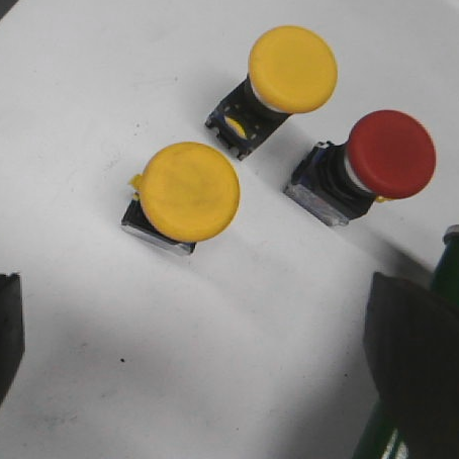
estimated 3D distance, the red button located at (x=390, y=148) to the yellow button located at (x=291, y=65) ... 5.3 centimetres
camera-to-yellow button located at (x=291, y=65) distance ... 20.3 centimetres
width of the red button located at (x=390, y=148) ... 3.7 centimetres
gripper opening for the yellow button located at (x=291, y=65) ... 3.7 centimetres
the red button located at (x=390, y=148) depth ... 20.4 centimetres
